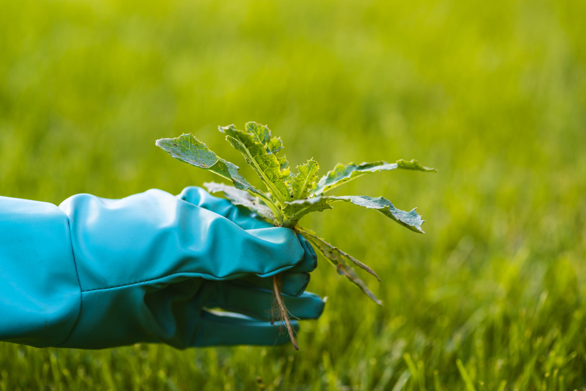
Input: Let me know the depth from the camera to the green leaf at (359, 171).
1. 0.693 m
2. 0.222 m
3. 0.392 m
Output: 3. 0.392 m
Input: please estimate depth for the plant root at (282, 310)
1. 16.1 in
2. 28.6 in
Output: 1. 16.1 in
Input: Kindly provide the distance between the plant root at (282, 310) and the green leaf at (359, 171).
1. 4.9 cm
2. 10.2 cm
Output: 2. 10.2 cm
